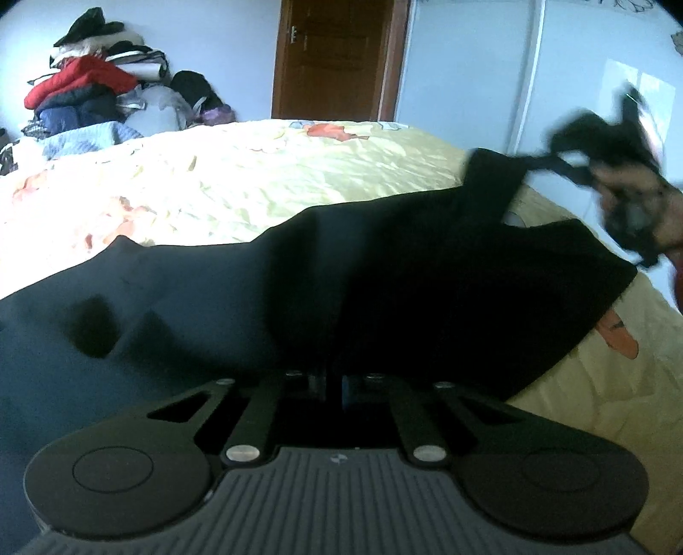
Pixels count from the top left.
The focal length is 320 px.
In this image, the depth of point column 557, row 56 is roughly 53.6 centimetres.
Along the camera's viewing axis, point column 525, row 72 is 66.3 centimetres out.
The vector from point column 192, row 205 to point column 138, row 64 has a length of 190.4 centimetres.
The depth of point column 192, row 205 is 29.4 centimetres.
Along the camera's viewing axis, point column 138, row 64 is 126.9 centimetres out.
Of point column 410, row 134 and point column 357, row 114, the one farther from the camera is point column 357, row 114.
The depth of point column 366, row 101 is 236.7 centimetres.
